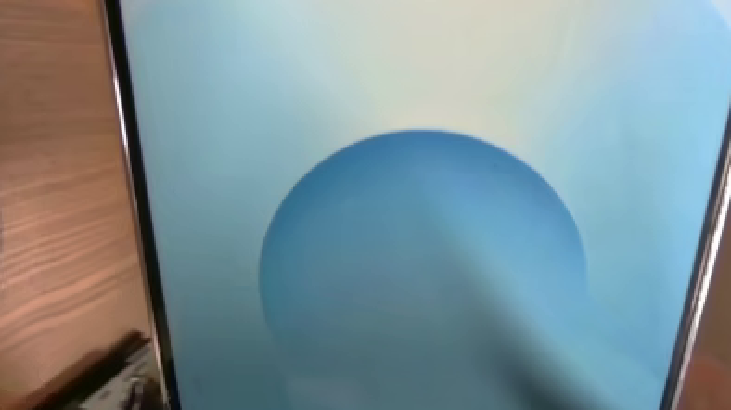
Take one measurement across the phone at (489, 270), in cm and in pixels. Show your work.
Real size ≈ 7.0 cm
Endpoints: (145, 270), (707, 270)
Apparent size = 707 − 145 = 562 px
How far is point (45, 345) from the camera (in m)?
0.492
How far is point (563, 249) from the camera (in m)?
0.073
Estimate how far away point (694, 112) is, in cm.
6.6
